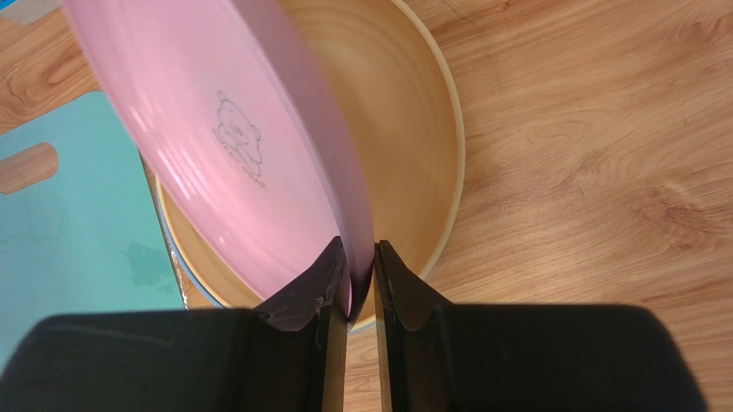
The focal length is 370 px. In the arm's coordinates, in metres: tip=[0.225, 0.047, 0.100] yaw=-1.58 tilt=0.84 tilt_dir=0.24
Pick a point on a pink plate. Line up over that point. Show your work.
Pink plate: at (224, 146)
Spot straight below the gripper: (395, 224)
Offset right in the picture ~ -0.071 m
Offset up in the picture ~ 0.043 m
Picture right, in the arm's axes = (cos(yaw), sin(yaw)) = (cos(-1.58), sin(-1.58)) = (-0.009, -1.000)
Picture up, in the arm's axes = (-sin(yaw), cos(yaw)) = (1.000, -0.009)
Move = offset right * picture right + offset up * picture up = -0.071 * (-0.009, -1.000) + 0.043 * (1.000, -0.009) = (0.044, 0.071) m
Target = tip + move = (0.225, 0.047) + (0.044, 0.071) = (0.269, 0.118) m
Distance to move = sqrt(0.044**2 + 0.071**2) = 0.084 m
Lined up before the move (within 0.02 m)? 0.084 >= 0.02, so no
